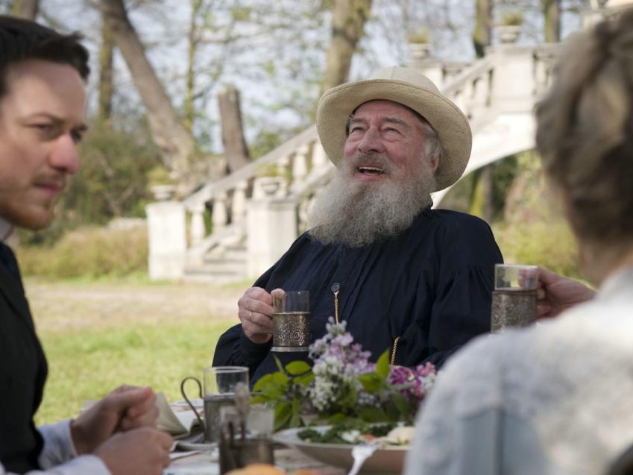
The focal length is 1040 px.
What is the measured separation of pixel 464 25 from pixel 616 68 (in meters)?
24.0

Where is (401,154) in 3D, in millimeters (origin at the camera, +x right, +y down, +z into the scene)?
(364, -355, 4445)

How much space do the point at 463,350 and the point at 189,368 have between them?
8659 millimetres

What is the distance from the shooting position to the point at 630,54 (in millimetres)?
1414

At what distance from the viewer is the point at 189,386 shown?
9443mm

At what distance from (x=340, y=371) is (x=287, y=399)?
19cm

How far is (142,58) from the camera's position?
2131cm

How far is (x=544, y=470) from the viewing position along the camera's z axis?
138 cm

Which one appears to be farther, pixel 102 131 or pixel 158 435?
pixel 102 131

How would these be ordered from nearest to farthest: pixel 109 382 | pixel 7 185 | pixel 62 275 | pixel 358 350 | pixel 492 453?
pixel 492 453, pixel 7 185, pixel 358 350, pixel 109 382, pixel 62 275

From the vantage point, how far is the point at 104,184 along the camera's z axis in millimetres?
27251

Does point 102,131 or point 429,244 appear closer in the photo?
point 429,244

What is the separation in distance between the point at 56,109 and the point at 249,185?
1749 cm

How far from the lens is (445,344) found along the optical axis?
144 inches

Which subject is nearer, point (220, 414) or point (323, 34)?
point (220, 414)

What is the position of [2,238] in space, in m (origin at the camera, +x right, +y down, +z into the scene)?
(-0.65, 0.00, 2.15)

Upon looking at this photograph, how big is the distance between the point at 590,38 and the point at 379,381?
3.95ft

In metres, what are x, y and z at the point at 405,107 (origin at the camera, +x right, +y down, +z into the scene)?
(0.38, -0.57, 4.50)

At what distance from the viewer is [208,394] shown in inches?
105

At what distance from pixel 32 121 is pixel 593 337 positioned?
121 cm

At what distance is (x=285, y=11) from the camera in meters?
24.4

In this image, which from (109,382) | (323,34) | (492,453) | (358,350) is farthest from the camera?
(323,34)

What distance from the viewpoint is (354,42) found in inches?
759
